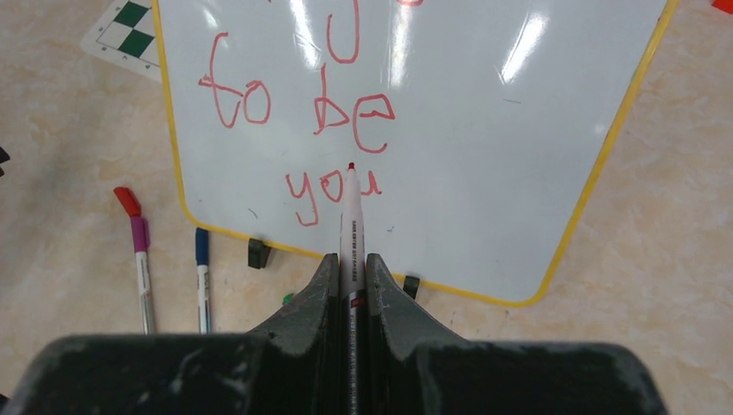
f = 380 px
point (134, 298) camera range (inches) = 15.0
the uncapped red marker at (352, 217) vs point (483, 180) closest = uncapped red marker at (352, 217)
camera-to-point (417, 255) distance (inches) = 12.9
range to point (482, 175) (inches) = 11.0
